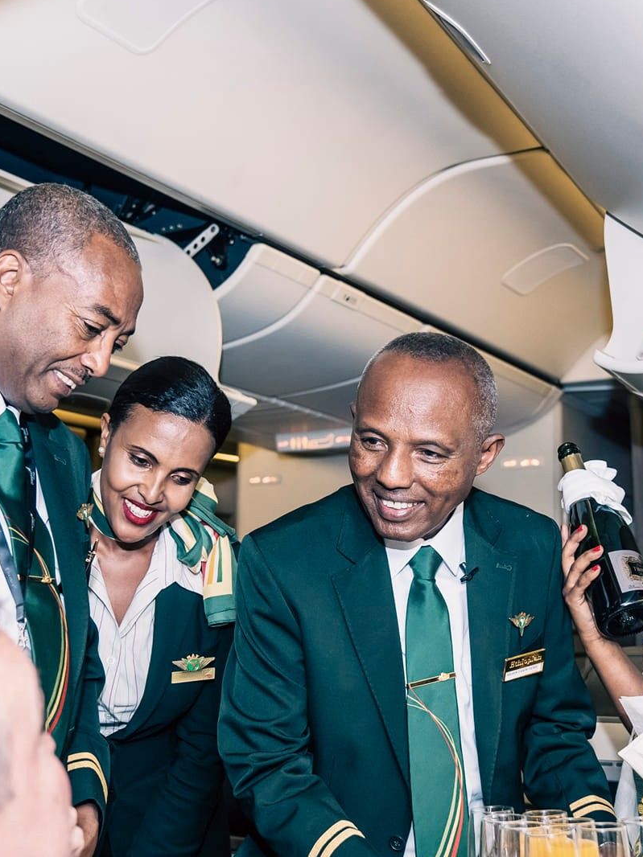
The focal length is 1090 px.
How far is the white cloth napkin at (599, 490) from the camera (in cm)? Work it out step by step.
Opposite edges: (559, 491), (624, 491)
Actual size ≈ 13.6 cm
Size in the image = 624 − 559 = 65 px
Depth = focal length × actual size ÷ size in the image = 1090 × 13.6 ÷ 65 = 228.1 cm
